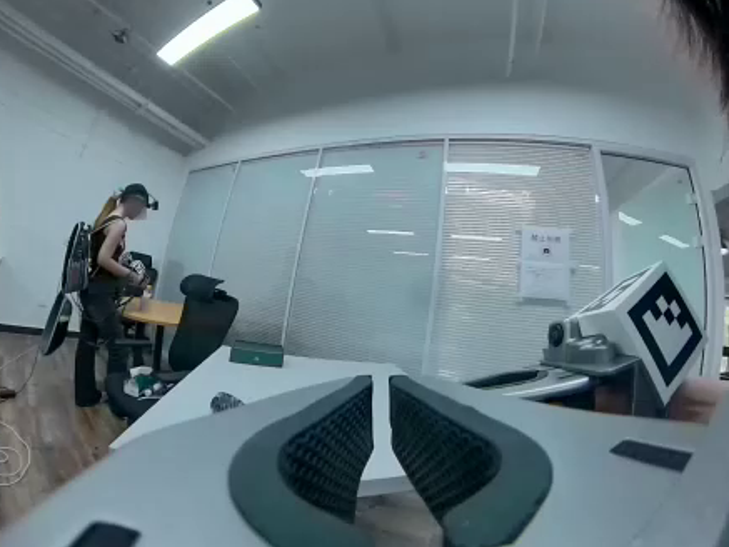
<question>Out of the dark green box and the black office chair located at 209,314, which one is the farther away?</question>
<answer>The black office chair.</answer>
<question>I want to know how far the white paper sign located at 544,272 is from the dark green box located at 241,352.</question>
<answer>1.691 meters.</answer>
